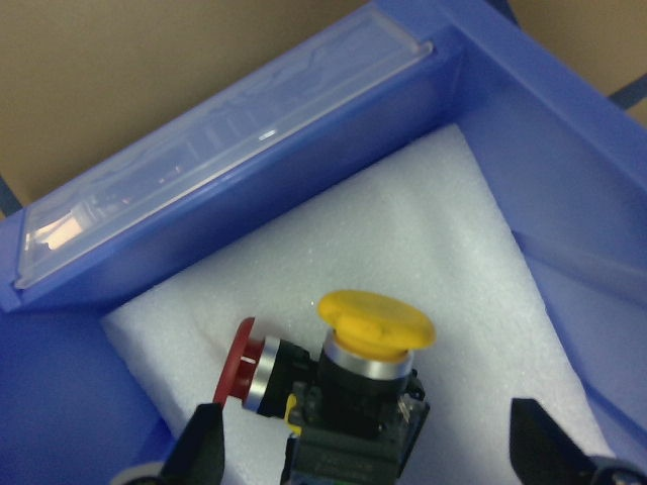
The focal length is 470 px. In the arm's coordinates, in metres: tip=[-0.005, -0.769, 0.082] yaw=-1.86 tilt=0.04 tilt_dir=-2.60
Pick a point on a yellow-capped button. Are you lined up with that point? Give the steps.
Yellow-capped button: at (375, 318)
Spot straight below the gripper: (362, 412)
Error right in the image ~ 0.003 m
Error up in the image ~ 0.038 m
Image right, in the arm's axes = (cos(yaw), sin(yaw)) = (cos(-1.86), sin(-1.86)) = (-0.285, -0.958)
Image up, in the arm's axes = (-sin(yaw), cos(yaw)) = (0.958, -0.285)
Move = error right * image right + error up * image up = 0.003 * (-0.285, -0.958) + 0.038 * (0.958, -0.285) = (0.036, -0.014) m
Goal = tip + move = (-0.005, -0.769) + (0.036, -0.014) = (0.031, -0.783) m
Distance to move = sqrt(0.036**2 + (-0.014)**2) = 0.039 m
Lined up (within 0.02 m)? 0.039 >= 0.02, so no
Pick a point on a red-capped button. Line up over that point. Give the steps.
Red-capped button: at (240, 365)
Spot straight below the gripper: (362, 412)
Error right in the image ~ -0.044 m
Error up in the image ~ 0.013 m
Image right, in the arm's axes = (cos(yaw), sin(yaw)) = (cos(-1.86), sin(-1.86)) = (-0.285, -0.958)
Image up, in the arm's axes = (-sin(yaw), cos(yaw)) = (0.958, -0.285)
Move = error right * image right + error up * image up = -0.044 * (-0.285, -0.958) + 0.013 * (0.958, -0.285) = (0.025, 0.038) m
Goal = tip + move = (-0.005, -0.769) + (0.025, 0.038) = (0.020, -0.731) m
Distance to move = sqrt(0.025**2 + 0.038**2) = 0.045 m
Lined up before moving (within 0.02 m)? 0.045 >= 0.02, so no
